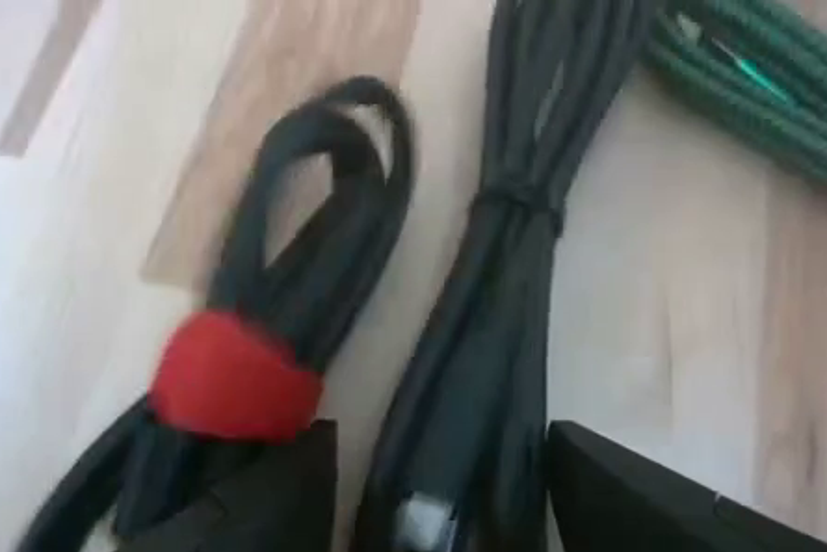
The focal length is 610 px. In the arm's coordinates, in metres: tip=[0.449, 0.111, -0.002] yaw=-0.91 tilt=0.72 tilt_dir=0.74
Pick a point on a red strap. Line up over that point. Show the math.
Red strap: pixel (233, 391)
Spot straight below the gripper: (444, 441)
Error right in the picture ≈ -0.032 m
Error up in the picture ≈ 0.003 m
Picture right, in the arm's axes = (cos(yaw), sin(yaw)) = (cos(-0.91), sin(-0.91)) = (0.614, -0.790)
Picture up, in the arm's axes = (-sin(yaw), cos(yaw)) = (0.790, 0.614)
Move = error right × picture right + error up × picture up = -0.032 × (0.614, -0.790) + 0.003 × (0.790, 0.614) = (-0.017, 0.027) m
Target = tip + move = (0.449, 0.111) + (-0.017, 0.027) = (0.432, 0.138) m
Distance to move = √((-0.017)² + 0.027²) = 0.032 m
Lined up before the move (within 0.02 m)? 0.032 ≥ 0.02, so no
